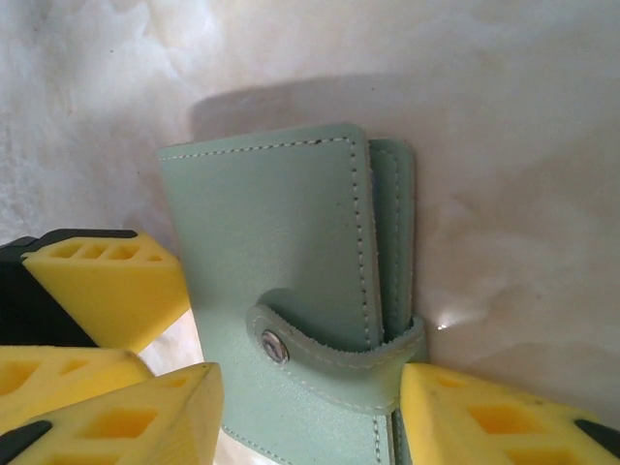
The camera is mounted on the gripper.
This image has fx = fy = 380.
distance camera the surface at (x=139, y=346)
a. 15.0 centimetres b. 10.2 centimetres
a
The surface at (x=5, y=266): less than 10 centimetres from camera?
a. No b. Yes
a
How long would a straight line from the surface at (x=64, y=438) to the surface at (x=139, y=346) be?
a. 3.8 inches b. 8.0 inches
a
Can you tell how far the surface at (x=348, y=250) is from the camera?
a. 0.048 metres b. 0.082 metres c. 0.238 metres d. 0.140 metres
b
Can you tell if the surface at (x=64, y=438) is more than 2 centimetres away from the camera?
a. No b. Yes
b
